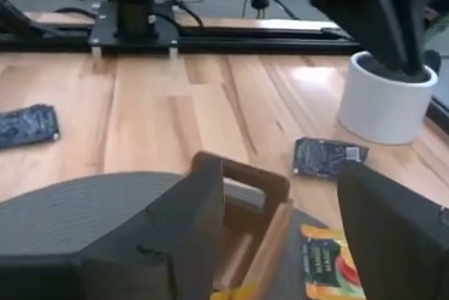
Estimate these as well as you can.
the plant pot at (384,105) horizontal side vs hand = right
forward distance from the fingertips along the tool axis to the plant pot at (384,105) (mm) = 291
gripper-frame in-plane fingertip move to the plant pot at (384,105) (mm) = 132 to the right, then 85 down
